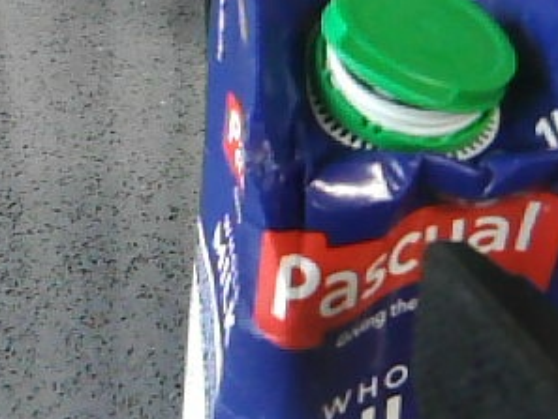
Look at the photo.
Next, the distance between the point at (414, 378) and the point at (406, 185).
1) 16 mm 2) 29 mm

2)

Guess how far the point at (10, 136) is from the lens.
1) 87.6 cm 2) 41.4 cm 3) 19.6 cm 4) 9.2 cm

2)

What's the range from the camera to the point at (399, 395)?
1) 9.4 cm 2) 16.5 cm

2)

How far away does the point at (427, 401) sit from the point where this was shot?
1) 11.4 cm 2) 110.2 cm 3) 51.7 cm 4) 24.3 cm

1)

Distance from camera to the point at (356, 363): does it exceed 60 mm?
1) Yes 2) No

1)

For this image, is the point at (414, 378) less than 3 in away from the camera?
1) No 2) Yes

1)

